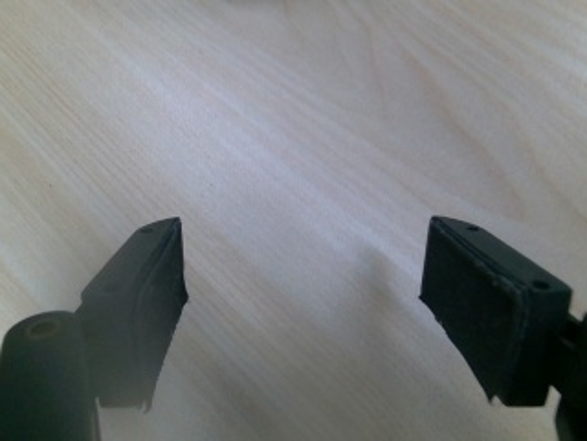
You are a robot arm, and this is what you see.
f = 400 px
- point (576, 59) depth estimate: 14.9 centimeters
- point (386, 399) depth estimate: 12.5 centimeters
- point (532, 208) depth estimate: 13.8 centimeters
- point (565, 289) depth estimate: 6.8 centimeters
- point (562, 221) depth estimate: 13.8 centimeters
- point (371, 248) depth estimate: 13.4 centimeters
